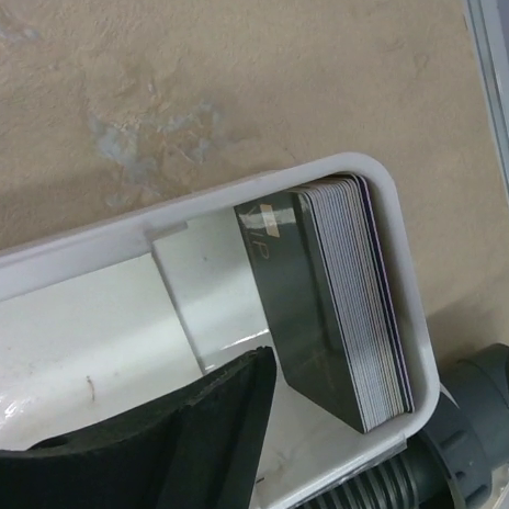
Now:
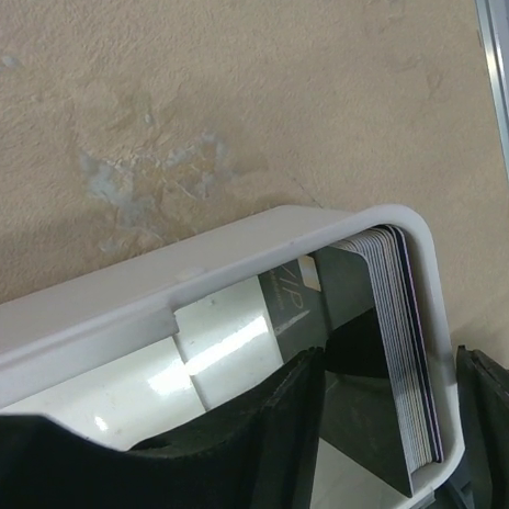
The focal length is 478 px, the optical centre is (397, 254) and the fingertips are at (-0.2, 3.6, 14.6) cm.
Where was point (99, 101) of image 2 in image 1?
[107, 71]
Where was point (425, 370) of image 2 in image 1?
[394, 329]
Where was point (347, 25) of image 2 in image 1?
[335, 8]
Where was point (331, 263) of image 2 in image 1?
[307, 211]
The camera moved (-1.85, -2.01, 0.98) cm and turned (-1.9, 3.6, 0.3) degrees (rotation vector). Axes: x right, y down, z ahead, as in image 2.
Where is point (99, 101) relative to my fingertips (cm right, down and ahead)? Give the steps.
Same point in image 1: (107, 71)
Lens distortion: small
With the camera's turn undone = (107, 71) rotated by (1.9, -3.6, -0.3) degrees = (59, 46)
Shift in y = 46 - 101 = -55 px
Pixels from centre = 46 - 254 = -208 px
Depth = (focal length * move down - pixels from centre * move ahead) / shift = (478 * (-2.01) - (-208) * 0.98) / (-55) = (-960.78 - (-203.84)) / (-55) = -756.94 / (-55) = 13.8 cm
Right of the camera = (x - centre x) * depth / focal length = (99 - 397) * 13.8 / 478 = -8.6 cm
Down from the camera = (y - centre y) * depth / focal length = (101 - 254) * 13.8 / 478 = -4.4 cm
Offset = (right, down, depth) - fingertips = (-8.6, -4.4, 13.8) - (-0.2, 3.6, 14.6) = (-8.4, -8.0, -0.8) cm
Is that point where the fingertips would close? no
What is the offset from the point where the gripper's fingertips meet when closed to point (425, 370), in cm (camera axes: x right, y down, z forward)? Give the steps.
Same point in image 1: (394, 329)
Lens distortion: small
With the camera's turn undone = (394, 329) rotated by (1.9, -3.6, -0.3) degrees = (364, 313)
Shift in x = 364 - 425 = -61 px
Pixels from centre = 364 - 397 = -33 px
Depth = (focal length * move right - pixels from centre * move ahead) / shift = (478 * (-1.85) - (-33) * 0.98) / (-61) = (-884.3 - (-32.34)) / (-61) = -851.96 / (-61) = 14.0 cm
Right of the camera = (x - centre x) * depth / focal length = (425 - 397) * 14.0 / 478 = 0.8 cm
Down from the camera = (y - centre y) * depth / focal length = (370 - 254) * 14.0 / 478 = 3.4 cm
Offset = (right, down, depth) - fingertips = (0.8, 3.4, 14.0) - (-0.2, 3.6, 14.6) = (1.0, -0.2, -0.6) cm
Is that point where the fingertips would close? yes
